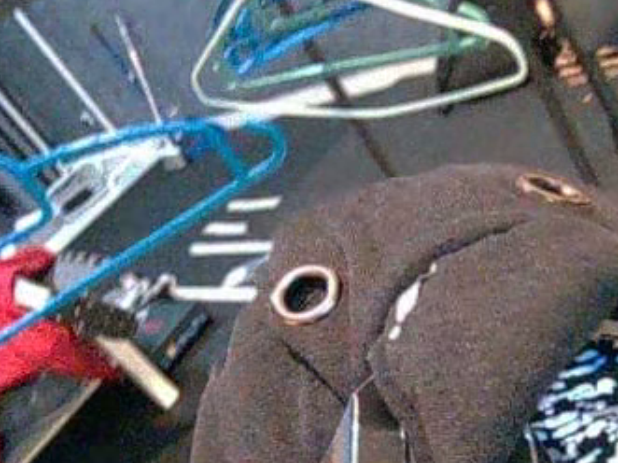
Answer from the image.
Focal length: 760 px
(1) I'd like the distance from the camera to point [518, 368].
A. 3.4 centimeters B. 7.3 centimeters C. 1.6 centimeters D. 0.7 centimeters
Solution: B
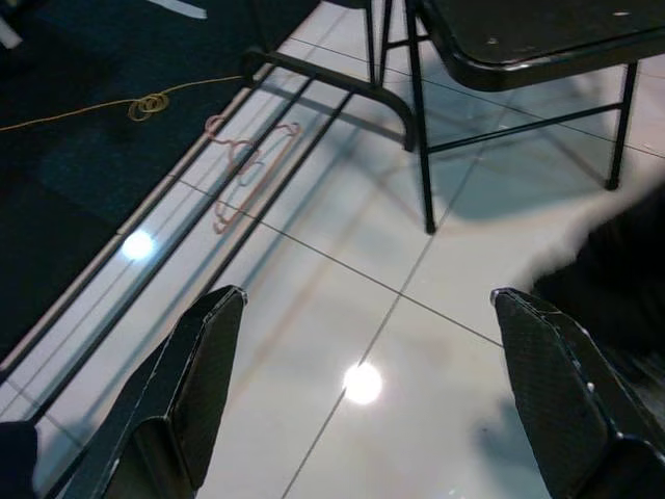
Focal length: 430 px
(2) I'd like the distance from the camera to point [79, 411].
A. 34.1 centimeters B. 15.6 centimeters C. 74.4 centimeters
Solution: C
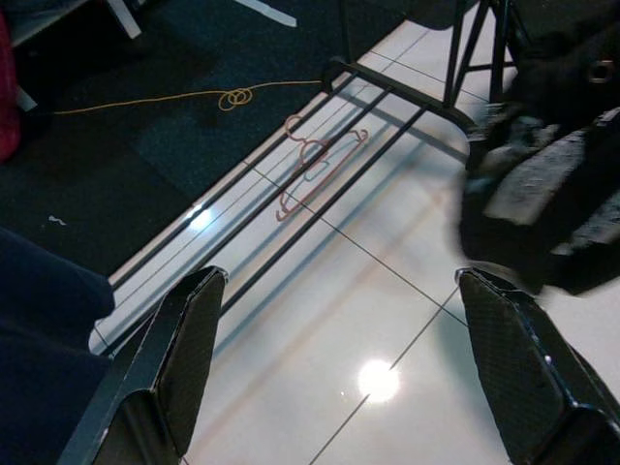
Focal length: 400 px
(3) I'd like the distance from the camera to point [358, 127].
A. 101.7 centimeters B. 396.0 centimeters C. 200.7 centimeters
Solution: A
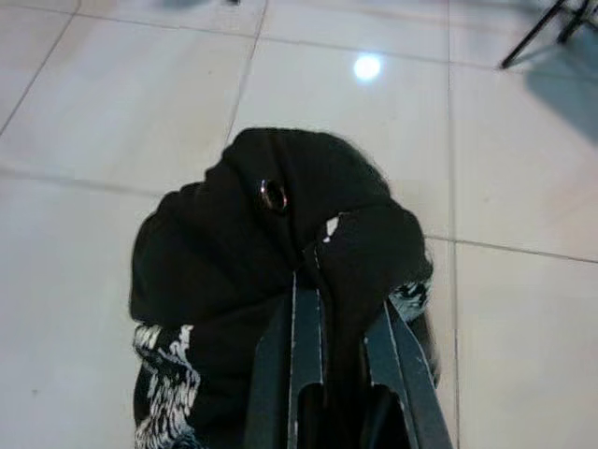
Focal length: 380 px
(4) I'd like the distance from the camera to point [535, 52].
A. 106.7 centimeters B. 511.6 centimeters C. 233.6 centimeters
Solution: A
